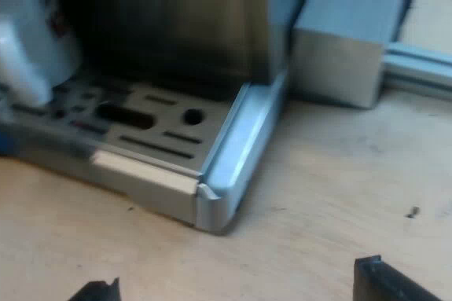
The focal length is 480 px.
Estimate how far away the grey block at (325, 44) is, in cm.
40.7
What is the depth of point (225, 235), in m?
0.41
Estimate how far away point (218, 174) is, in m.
0.37
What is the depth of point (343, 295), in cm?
37.1
